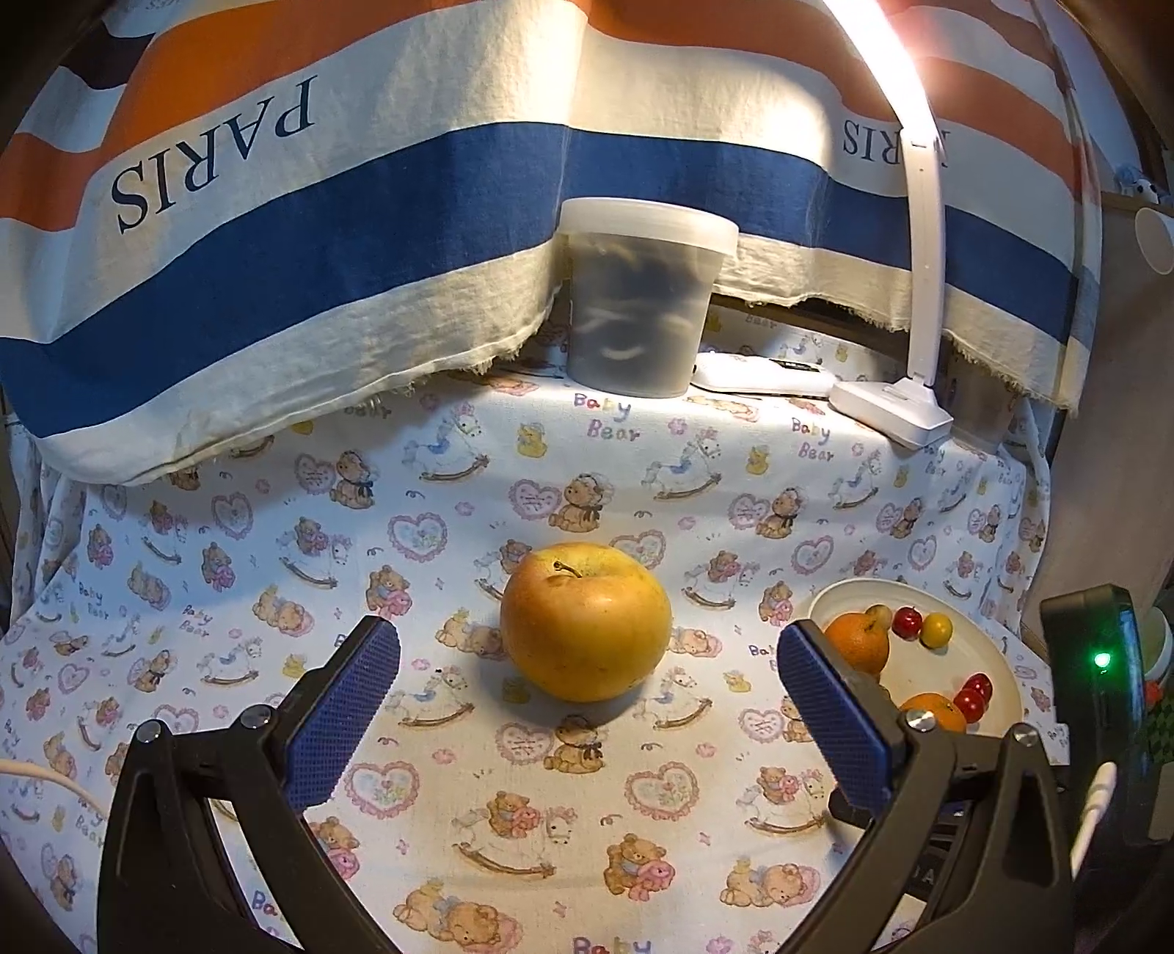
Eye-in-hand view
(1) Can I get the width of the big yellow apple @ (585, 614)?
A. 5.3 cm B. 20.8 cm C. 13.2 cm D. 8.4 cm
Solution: D
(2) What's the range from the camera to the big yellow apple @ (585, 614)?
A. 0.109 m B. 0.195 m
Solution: B
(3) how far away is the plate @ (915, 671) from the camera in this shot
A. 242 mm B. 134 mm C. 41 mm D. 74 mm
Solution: A
